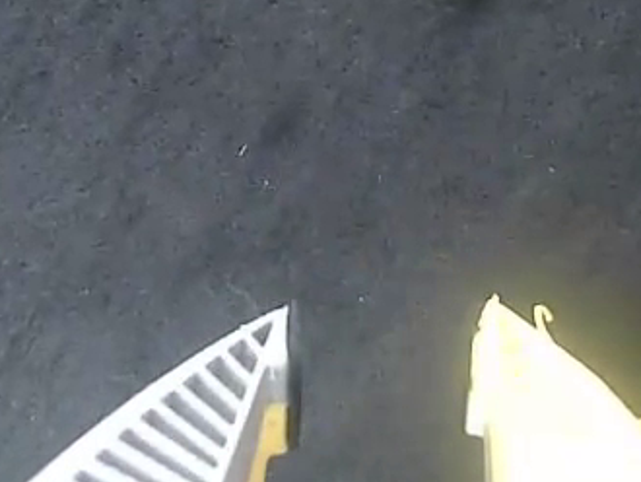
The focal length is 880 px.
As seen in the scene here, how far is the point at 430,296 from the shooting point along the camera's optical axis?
21.5 cm

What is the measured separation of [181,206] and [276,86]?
0.128 feet

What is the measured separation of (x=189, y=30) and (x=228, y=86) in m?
0.019

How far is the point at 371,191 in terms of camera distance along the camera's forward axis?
21.9cm

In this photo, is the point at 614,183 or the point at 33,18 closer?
the point at 614,183

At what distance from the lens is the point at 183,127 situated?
0.229m

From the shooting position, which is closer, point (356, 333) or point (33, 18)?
point (356, 333)

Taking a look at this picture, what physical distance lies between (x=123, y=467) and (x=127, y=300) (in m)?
0.137

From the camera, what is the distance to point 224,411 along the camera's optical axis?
0.346 feet

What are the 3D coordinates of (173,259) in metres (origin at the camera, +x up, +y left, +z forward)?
(-0.005, 0.037, 0.228)

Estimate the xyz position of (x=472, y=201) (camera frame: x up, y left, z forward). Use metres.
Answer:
(0.010, -0.037, 0.214)

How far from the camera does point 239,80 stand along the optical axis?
0.227 metres

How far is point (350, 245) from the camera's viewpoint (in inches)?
8.64

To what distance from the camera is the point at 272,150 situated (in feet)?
0.736

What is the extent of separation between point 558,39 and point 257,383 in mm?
139

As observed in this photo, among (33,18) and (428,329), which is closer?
(428,329)

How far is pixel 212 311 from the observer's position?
22.5cm

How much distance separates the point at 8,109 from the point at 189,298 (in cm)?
7.0

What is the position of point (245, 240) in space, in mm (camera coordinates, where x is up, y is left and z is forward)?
(0, 19, 224)

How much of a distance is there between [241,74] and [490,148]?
0.066 m

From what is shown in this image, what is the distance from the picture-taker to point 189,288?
0.226 metres
